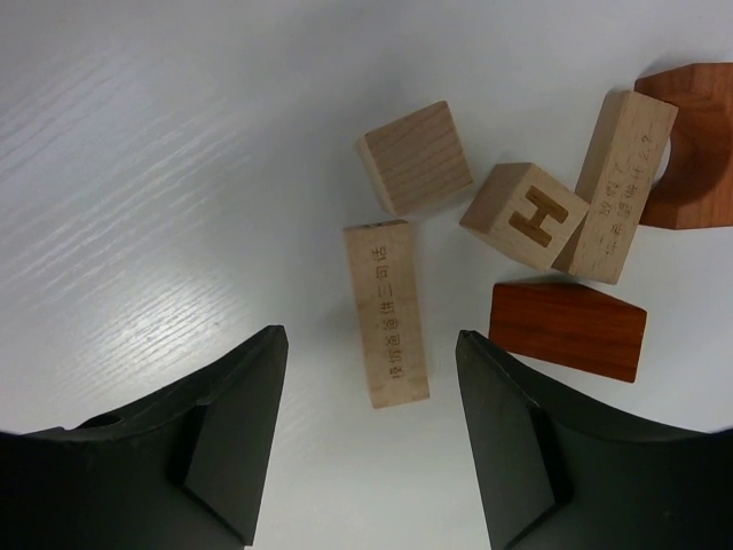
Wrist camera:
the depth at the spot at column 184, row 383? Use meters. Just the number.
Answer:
0.098
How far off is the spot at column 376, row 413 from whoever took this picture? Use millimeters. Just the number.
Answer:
200
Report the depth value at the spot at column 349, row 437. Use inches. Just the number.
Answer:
7.9
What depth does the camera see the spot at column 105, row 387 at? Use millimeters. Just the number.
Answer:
180
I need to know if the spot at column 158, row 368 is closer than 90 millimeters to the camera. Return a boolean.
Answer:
False
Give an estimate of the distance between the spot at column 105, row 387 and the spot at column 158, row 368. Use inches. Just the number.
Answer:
0.9
